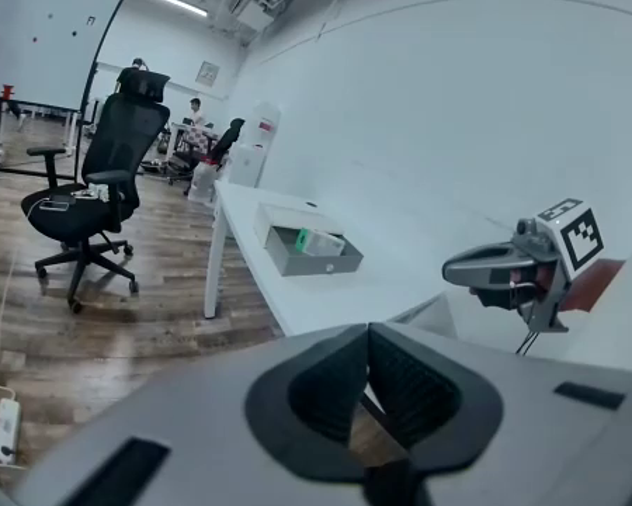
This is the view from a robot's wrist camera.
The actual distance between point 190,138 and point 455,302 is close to 12ft.
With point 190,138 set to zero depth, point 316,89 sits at -5ft.
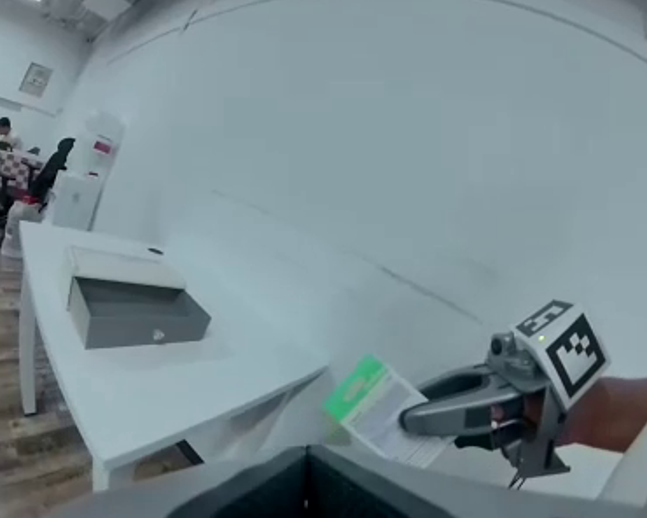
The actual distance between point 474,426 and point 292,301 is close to 2ft.
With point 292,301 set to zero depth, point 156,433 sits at -2ft.
